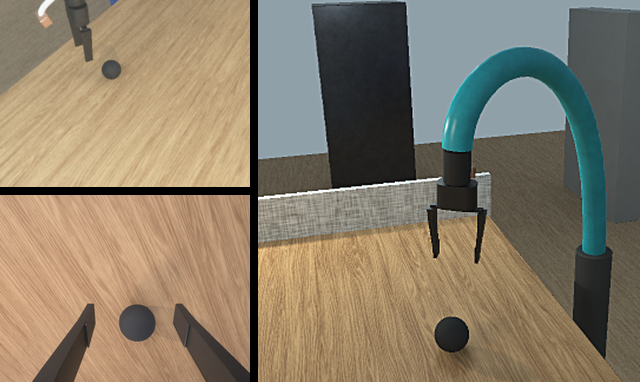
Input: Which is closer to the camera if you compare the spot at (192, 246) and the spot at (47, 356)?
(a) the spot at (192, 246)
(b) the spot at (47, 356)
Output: (a) the spot at (192, 246)
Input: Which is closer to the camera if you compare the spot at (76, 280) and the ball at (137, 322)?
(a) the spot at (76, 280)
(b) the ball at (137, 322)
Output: (b) the ball at (137, 322)
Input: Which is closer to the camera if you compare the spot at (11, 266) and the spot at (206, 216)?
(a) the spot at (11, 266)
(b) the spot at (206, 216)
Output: (b) the spot at (206, 216)
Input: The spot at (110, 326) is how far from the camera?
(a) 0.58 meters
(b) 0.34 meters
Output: (b) 0.34 meters
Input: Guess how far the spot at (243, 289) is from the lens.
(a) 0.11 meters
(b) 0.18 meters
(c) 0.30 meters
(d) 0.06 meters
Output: (c) 0.30 meters
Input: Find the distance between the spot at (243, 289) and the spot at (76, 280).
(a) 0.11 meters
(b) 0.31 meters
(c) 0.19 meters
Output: (b) 0.31 meters
